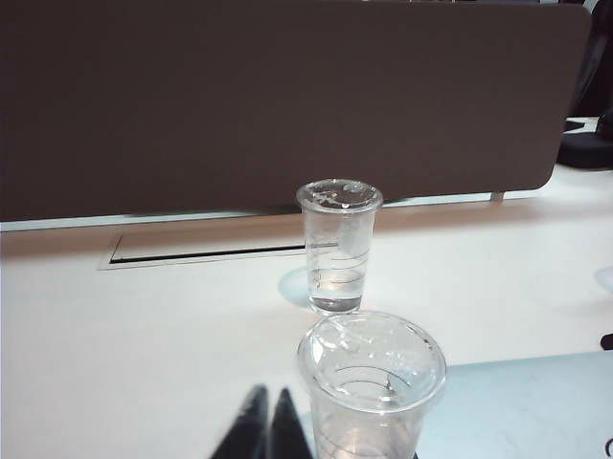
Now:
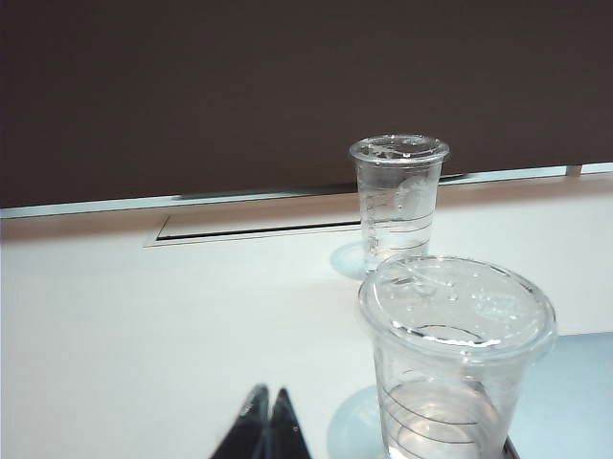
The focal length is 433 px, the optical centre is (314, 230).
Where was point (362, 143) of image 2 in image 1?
[307, 189]
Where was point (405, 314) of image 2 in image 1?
[334, 370]
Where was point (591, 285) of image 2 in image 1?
[499, 312]
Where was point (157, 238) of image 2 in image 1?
[111, 261]
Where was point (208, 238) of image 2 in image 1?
[162, 261]
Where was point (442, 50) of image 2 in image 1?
[383, 90]
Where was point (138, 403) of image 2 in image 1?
[100, 433]
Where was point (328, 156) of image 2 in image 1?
[278, 181]
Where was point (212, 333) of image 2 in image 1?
[167, 363]
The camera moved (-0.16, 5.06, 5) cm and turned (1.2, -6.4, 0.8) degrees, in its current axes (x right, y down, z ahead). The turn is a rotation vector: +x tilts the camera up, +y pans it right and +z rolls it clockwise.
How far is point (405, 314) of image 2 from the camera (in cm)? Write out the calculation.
Match in image 1: (334, 370)
Lens distortion: small
Without the rotation = (334, 370) rotated by (-1.2, 6.4, -0.8) degrees = (385, 381)
Disparity in y = 381 − 314 = 67 px
Pixels from centre = 381 − 230 = 151 px
Depth = (focal length × move down − pixels from centre × move ahead) ÷ disparity = (433 × 5.06 − 151 × 5) ÷ 67 = (2190.98 − 755) ÷ 67 = 1435.98 ÷ 67 = 21.4 cm
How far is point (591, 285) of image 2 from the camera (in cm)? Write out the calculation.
Match in image 1: (499, 312)
Lens distortion: small
Without the rotation = (499, 312) rotated by (-1.2, 6.4, -0.8) degrees = (562, 323)
Disparity in y = 323 − 285 = 38 px
Pixels from centre = 323 − 230 = 93 px
Depth = (focal length × move down − pixels from centre × move ahead) ÷ disparity = (433 × 5.06 − 93 × 5) ÷ 38 = (2190.98 − 465) ÷ 38 = 1725.98 ÷ 38 = 45.4 cm
